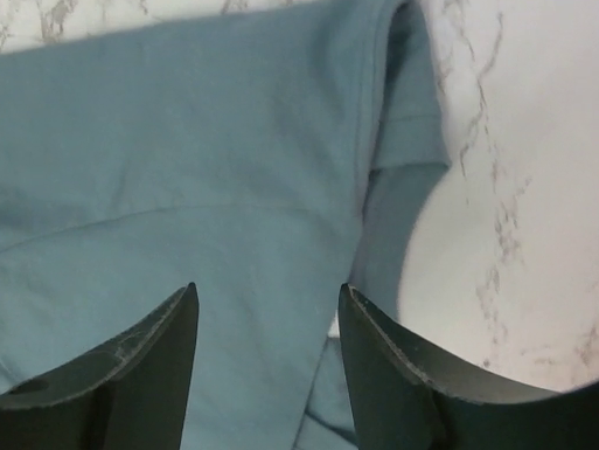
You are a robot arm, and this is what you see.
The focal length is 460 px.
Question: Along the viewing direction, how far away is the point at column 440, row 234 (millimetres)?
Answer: 224 millimetres

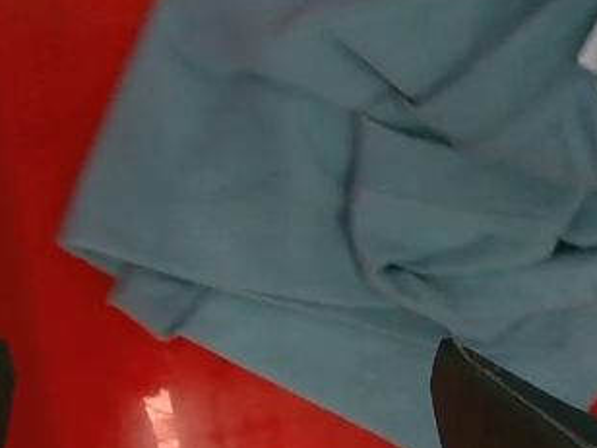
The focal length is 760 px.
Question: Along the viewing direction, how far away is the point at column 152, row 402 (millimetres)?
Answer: 267 millimetres

